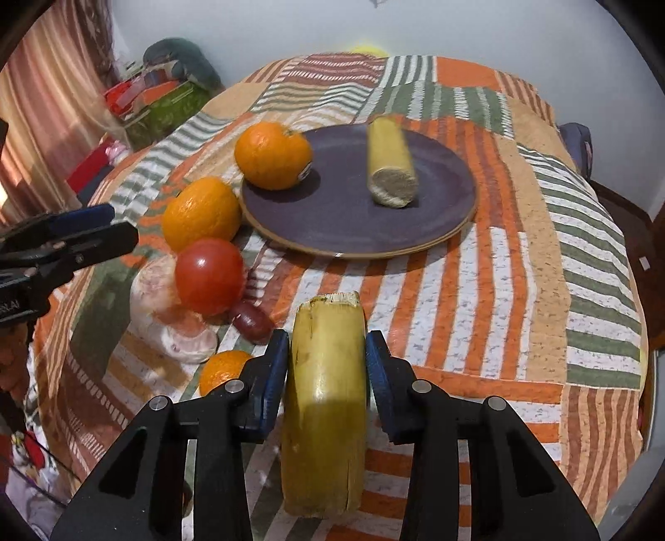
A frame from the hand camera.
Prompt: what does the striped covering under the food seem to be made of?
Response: it looks like it's made of woven or printed fabric.

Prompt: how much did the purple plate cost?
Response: can't tell from the photo

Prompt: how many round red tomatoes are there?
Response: just one

Prompt: Judging from the image, how far is the surface at <192, 266> from the plate at <344, 224>? Reply in plain English.
Response: The 3D distance between the surface at <192, 266> and the plate at <344, 224> comes to 10.4 centimeters.

Prompt: Where along the depth axis is the plate at <344, 224>, counting from the camera? Reply in plain English.
Response: The plate at <344, 224> lies at roughly 17.7 centimeters from the camera.

